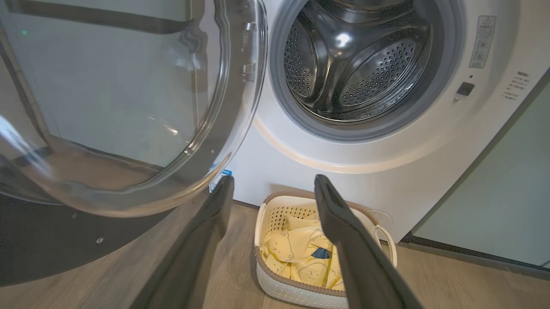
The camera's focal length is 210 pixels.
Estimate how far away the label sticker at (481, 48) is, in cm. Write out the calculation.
True span ≈ 8.1 cm
Opposite edges: (478, 68), (487, 15)
Span in the image = √((487 - 478)² + (68 - 15)²) = 54 px
Depth = focal length · true span / span in the image = 210 · 8.1 / 54 = 31.5 cm
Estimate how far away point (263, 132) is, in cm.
50.6
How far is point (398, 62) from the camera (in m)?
0.384
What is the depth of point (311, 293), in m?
0.389
